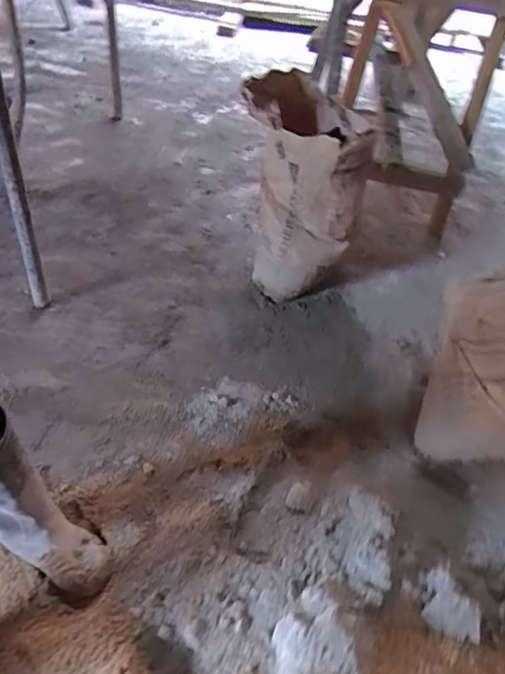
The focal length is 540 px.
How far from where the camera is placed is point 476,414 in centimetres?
116.6

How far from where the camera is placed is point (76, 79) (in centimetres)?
234.6

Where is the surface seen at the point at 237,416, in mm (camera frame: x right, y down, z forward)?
(-38, 195, 1320)

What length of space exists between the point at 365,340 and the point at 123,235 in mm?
827

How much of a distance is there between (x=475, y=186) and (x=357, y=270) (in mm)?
759

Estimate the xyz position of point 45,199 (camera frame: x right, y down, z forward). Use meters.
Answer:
(-0.677, -0.450, 1.756)

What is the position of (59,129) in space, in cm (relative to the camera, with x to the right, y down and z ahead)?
(-78.3, -84.1, 217.2)

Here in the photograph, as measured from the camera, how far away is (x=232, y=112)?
7.524 ft

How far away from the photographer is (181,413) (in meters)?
1.306

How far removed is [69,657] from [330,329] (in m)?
1.039

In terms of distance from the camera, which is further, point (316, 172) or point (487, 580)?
point (316, 172)

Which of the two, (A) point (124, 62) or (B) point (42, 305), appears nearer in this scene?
(B) point (42, 305)

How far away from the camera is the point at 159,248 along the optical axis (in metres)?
1.714

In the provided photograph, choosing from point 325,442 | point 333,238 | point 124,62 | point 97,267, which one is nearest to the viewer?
point 325,442

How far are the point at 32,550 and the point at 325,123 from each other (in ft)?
3.649

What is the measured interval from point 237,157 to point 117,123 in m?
0.553

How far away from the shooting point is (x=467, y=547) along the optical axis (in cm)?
102.2

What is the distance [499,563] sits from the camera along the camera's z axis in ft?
3.340

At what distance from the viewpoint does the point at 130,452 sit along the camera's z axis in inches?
48.07

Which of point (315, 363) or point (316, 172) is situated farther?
point (315, 363)

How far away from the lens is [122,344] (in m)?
1.431

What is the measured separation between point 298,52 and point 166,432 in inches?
67.06

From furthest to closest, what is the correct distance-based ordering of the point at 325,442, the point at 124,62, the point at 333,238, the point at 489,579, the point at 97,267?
1. the point at 124,62
2. the point at 97,267
3. the point at 333,238
4. the point at 325,442
5. the point at 489,579
